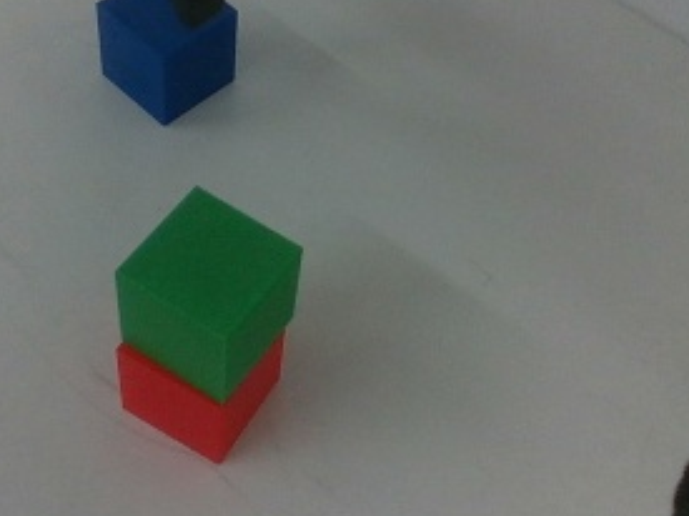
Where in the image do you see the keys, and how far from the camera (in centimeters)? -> not in frame
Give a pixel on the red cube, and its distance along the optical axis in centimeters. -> (199, 399), 44 cm
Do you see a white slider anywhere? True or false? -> false
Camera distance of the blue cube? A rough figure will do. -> around 53 cm
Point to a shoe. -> not in frame
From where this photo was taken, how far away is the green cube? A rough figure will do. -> around 40 cm
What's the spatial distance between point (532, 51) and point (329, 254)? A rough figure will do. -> around 19 cm
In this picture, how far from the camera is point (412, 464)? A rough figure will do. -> around 49 cm
